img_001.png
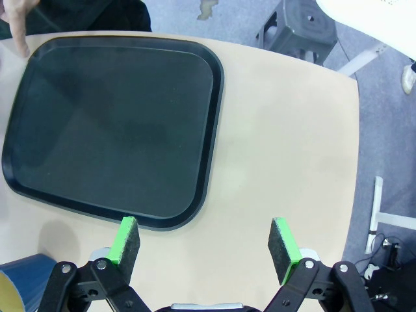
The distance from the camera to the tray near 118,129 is 0.307 m.
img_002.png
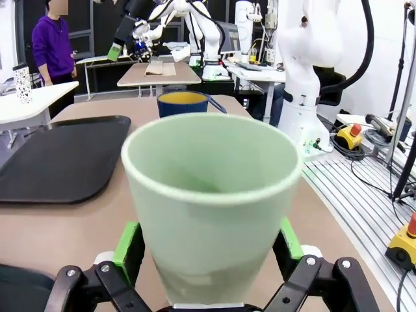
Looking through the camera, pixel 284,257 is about 0.109 m away.
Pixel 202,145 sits 0.138 m from the camera.
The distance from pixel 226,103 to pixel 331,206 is 0.436 m.
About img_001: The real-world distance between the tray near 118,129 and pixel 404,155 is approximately 1.728 m.
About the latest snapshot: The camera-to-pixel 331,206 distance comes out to 0.519 m.
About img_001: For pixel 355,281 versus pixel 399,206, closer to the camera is pixel 355,281.
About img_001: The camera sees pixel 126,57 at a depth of 0.313 m.
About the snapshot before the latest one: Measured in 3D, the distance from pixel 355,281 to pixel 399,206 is 1.671 m.
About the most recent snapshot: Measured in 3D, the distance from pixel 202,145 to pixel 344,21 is 3.543 m.
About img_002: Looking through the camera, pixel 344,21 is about 2.451 m away.
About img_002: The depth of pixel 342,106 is 2.901 m.
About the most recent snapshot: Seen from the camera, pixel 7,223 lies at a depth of 0.244 m.
